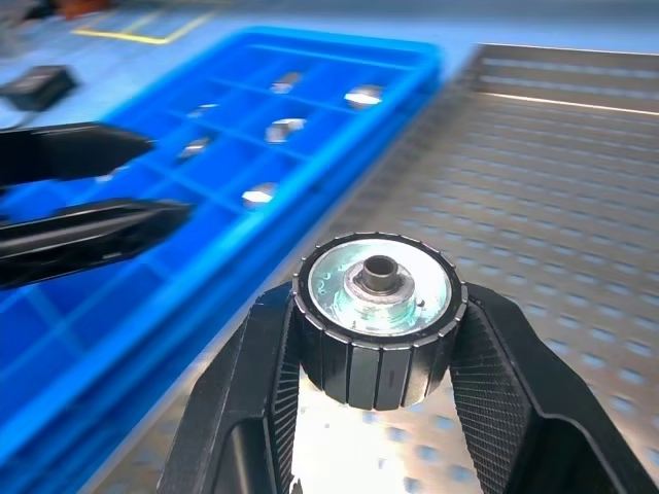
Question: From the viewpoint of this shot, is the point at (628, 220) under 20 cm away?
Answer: Nope

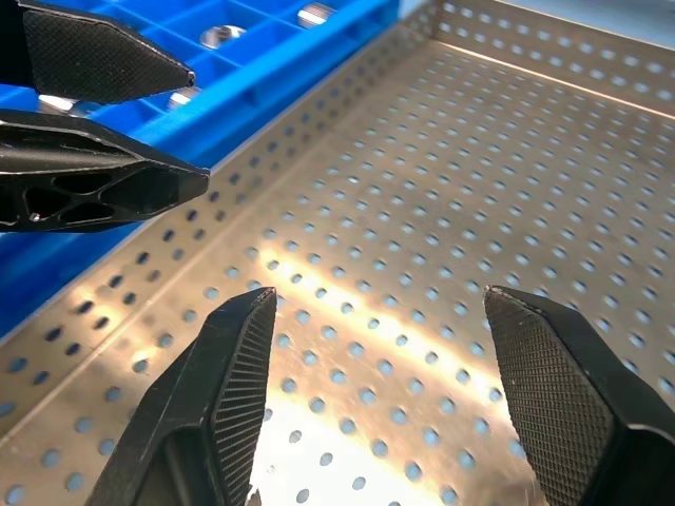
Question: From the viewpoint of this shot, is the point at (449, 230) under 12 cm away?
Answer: Nope

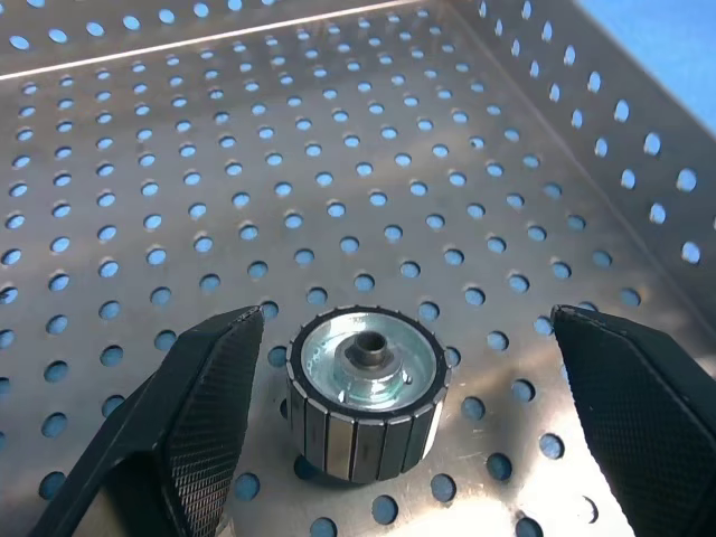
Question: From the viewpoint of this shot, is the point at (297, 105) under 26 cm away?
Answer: Yep

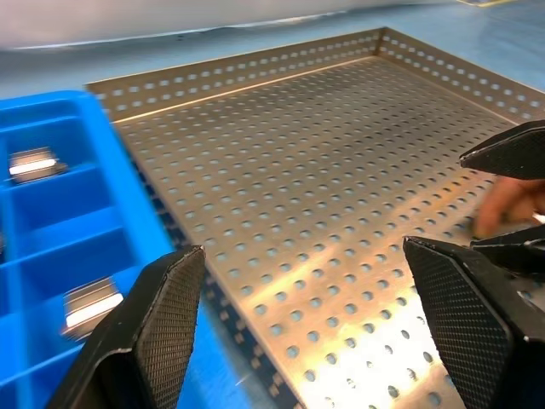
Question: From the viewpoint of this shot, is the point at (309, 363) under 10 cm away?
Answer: Nope

